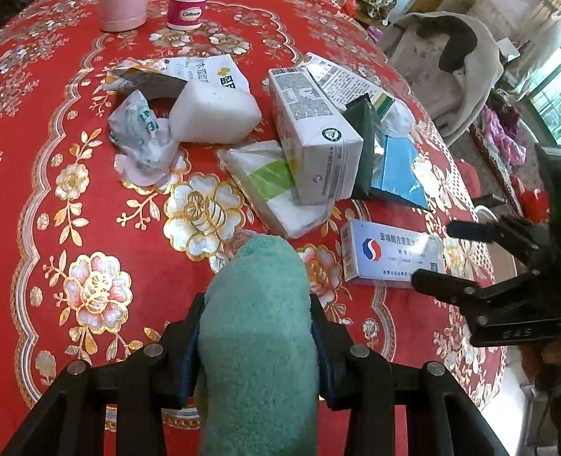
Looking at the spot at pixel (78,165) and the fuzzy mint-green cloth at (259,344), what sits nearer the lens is the fuzzy mint-green cloth at (259,344).
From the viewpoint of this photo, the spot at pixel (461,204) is 32 centimeters away.
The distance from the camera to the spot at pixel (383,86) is 37 centimeters.
